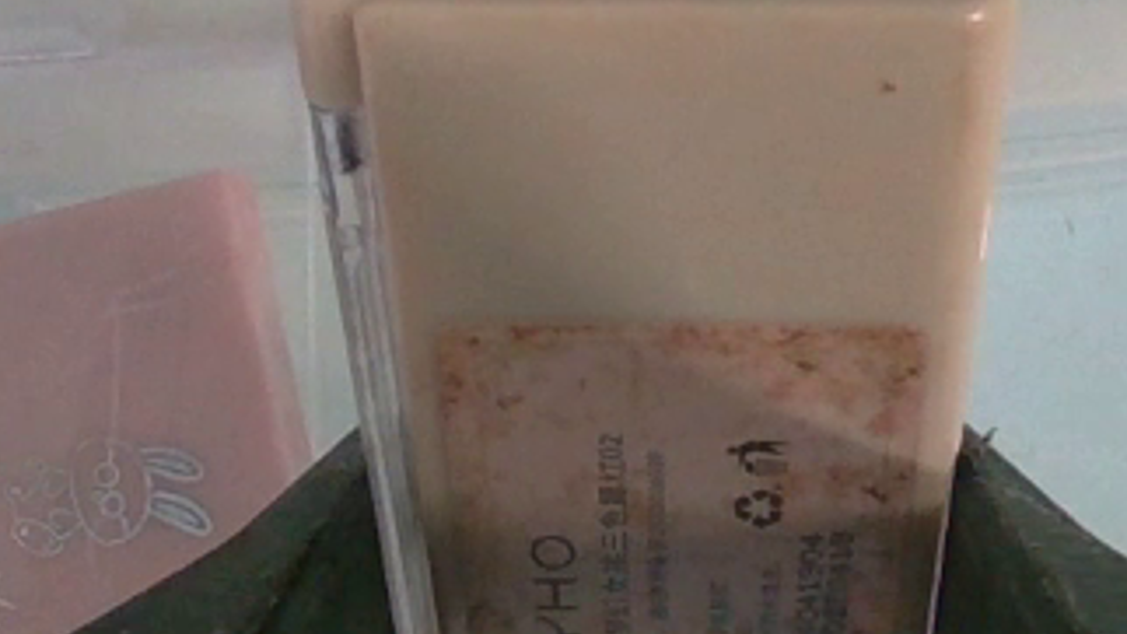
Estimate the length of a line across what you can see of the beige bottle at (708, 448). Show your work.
Real span ≈ 4.4 cm
Edges: (372, 448), (957, 448)
Span in pixels = 957 − 372 = 585 px
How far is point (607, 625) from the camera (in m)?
0.124
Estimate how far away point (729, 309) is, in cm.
10.5
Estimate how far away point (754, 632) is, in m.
0.125
